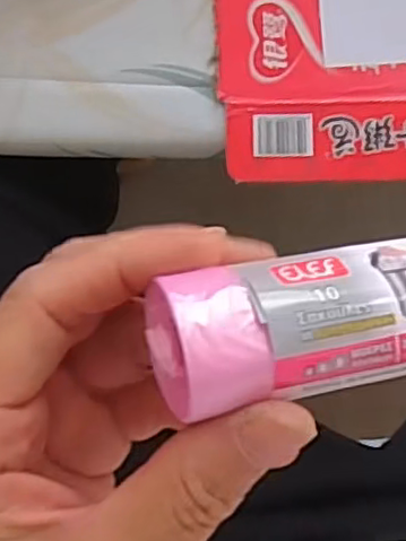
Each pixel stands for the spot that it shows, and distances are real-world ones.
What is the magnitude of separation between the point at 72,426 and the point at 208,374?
54 mm

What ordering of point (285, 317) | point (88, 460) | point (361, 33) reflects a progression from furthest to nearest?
point (361, 33), point (88, 460), point (285, 317)

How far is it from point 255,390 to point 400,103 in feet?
1.154

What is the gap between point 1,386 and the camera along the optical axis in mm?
155

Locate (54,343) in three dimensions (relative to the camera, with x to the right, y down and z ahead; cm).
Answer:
(-3.4, 1.6, 16.2)

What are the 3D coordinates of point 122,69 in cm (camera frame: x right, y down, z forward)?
(-5.4, -13.6, 46.2)

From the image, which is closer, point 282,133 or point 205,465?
point 205,465

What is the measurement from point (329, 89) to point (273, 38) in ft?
0.165

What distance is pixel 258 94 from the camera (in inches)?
17.94

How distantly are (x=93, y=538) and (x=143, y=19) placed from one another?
381mm

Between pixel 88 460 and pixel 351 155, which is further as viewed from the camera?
pixel 351 155

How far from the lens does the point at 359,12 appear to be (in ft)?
1.482

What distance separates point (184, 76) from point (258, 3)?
0.226ft

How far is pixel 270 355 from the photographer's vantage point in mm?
149

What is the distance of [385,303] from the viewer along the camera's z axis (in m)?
0.159

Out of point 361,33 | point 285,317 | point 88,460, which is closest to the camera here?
point 285,317

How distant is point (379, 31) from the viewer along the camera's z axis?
45.2 centimetres

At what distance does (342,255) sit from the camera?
6.50 inches

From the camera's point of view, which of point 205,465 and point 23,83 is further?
point 23,83

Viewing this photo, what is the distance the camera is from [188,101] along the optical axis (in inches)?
18.13

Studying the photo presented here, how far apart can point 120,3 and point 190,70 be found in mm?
70

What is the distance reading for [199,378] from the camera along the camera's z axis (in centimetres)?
14.5

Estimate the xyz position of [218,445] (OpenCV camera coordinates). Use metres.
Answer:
(0.003, 0.035, 0.152)
